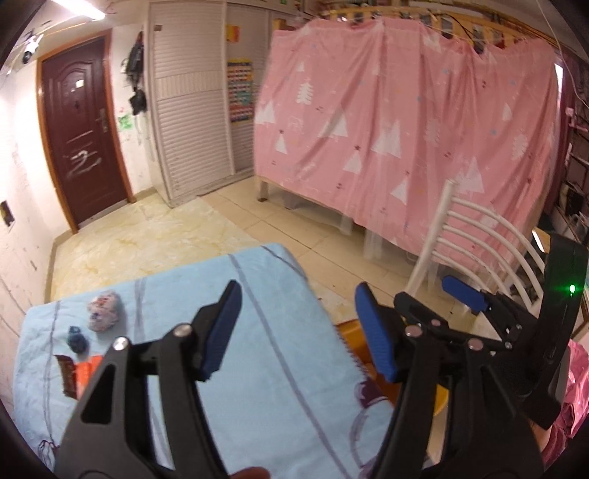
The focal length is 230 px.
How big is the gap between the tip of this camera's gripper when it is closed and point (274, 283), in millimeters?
186

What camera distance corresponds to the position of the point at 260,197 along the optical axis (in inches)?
80.22

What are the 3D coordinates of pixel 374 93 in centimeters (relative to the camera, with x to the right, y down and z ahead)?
(43.7, -79.8, 107.7)

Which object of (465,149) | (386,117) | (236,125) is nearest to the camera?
(465,149)

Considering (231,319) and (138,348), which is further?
(231,319)

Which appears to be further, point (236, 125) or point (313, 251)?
point (236, 125)

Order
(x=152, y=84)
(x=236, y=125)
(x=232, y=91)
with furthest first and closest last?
(x=236, y=125) → (x=232, y=91) → (x=152, y=84)

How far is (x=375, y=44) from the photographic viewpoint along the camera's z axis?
3.032ft

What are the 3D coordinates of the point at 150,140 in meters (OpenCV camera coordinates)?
(-1.360, -0.842, 1.636)

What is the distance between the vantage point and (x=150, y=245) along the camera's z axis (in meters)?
1.511

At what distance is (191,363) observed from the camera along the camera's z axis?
0.063 m

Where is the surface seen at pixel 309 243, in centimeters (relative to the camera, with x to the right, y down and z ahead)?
(7.6, 7.3, 158.1)

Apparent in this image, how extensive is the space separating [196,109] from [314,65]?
1.138 metres

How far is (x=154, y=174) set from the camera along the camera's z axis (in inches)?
77.25

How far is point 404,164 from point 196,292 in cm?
117.1

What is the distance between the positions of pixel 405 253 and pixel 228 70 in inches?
88.83

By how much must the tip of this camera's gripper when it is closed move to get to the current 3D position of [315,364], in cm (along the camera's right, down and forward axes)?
(1.9, 10.7, 8.5)

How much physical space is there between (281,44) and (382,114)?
99.5 cm

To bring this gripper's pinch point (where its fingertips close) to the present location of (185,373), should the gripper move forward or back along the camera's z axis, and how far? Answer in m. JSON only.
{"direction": "back", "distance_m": 0.076}

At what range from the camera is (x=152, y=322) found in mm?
240

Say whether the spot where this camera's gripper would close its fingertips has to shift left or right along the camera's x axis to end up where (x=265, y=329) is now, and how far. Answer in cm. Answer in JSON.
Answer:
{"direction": "left", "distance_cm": 3.8}

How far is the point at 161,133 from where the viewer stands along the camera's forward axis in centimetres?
156.2

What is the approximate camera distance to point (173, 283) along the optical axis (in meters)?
0.299

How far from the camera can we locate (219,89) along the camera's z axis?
5.753 ft

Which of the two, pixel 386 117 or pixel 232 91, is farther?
pixel 232 91

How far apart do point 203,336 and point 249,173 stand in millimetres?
2569

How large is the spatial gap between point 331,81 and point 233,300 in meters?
1.500
